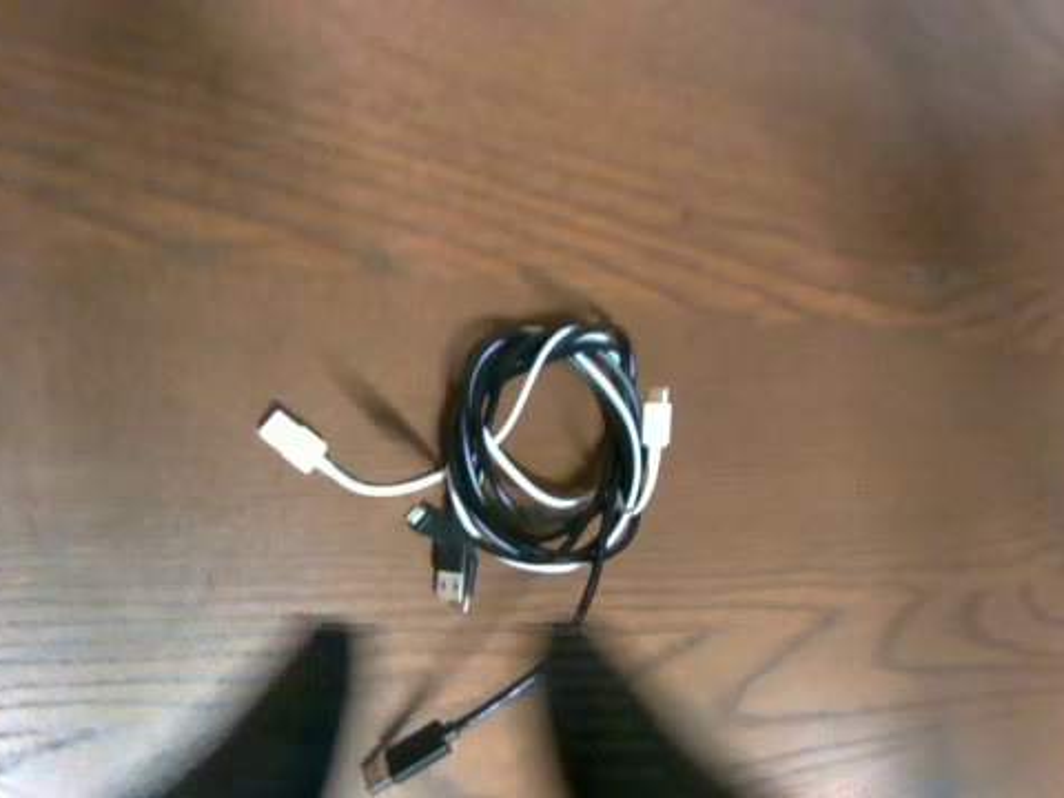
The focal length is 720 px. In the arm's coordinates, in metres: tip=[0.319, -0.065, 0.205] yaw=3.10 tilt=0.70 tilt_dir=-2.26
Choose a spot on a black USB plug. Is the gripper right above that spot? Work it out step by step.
Black USB plug: pixel (453, 553)
Going straight down, the gripper lands at: (204, 523)
Error right in the picture ≈ 0.105 m
Error up in the picture ≈ -0.016 m
Picture right, in the arm's axes = (cos(yaw), sin(yaw)) = (cos(3.10), sin(3.10)) = (-0.999, 0.042)
Picture up, in the arm's axes = (-sin(yaw), cos(yaw)) = (-0.042, -0.999)
Move = error right * picture right + error up * picture up = 0.105 * (-0.999, 0.042) + (-0.016) * (-0.042, -0.999) = (-0.104, 0.020) m
New position = tip + move = (0.319, -0.065) + (-0.104, 0.020) = (0.215, -0.045) m
Distance to move = sqrt((-0.104)^2 + 0.020^2) = 0.106 m
Lined up (within 0.02 m)? 0.106 >= 0.02, so no
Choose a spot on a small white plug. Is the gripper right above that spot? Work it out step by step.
Small white plug: pixel (300, 444)
Going straight down, the gripper lands at: (204, 523)
Error right in the picture ≈ 0.038 m
Error up in the picture ≈ 0.033 m
Picture right, in the arm's axes = (cos(yaw), sin(yaw)) = (cos(3.10), sin(3.10)) = (-0.999, 0.042)
Picture up, in the arm's axes = (-sin(yaw), cos(yaw)) = (-0.042, -0.999)
Move = error right * picture right + error up * picture up = 0.038 * (-0.999, 0.042) + 0.033 * (-0.042, -0.999) = (-0.039, -0.031) m
New position = tip + move = (0.319, -0.065) + (-0.039, -0.031) = (0.280, -0.096) m
Distance to move = sqrt((-0.039)^2 + (-0.031)^2) = 0.050 m
Lined up (within 0.02 m)? 0.050 >= 0.02, so no
